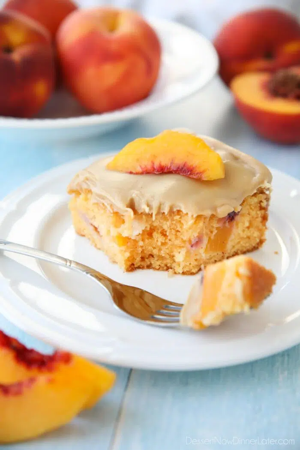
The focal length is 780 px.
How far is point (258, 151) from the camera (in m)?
0.50
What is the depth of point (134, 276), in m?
0.36
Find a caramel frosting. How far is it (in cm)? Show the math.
Location: (175, 186)
Endpoints: (70, 191), (271, 179)
Span in the image = √((271 − 70)² + (191 − 179)²) = 201 px
True span ≈ 9.2 cm
Depth = focal length × true span / span in the image = 780 × 9.2 / 201 = 35.7 cm
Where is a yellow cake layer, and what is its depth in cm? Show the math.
Location: (170, 234)
Endpoints: (77, 232), (263, 235)
Span in the image = √((263 − 77)² + (235 − 232)²) = 186 px
True span ≈ 8.8 cm
Depth = focal length × true span / span in the image = 780 × 8.8 / 186 = 36.9 cm
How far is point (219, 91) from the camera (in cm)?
58.8
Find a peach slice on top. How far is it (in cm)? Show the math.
Location: (170, 157)
Endpoints: (115, 155), (221, 160)
Span in the image = √((221 − 115)² + (160 − 155)²) = 106 px
True span ≈ 4.9 cm
Depth = focal length × true span / span in the image = 780 × 4.9 / 106 = 36.1 cm
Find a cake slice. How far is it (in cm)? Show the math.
Location: (172, 202)
Endpoints: (70, 208), (269, 197)
Span in the image = √((269 − 70)² + (208 − 197)²) = 199 px
True span ≈ 9.3 cm
Depth = focal length × true span / span in the image = 780 × 9.3 / 199 = 36.5 cm
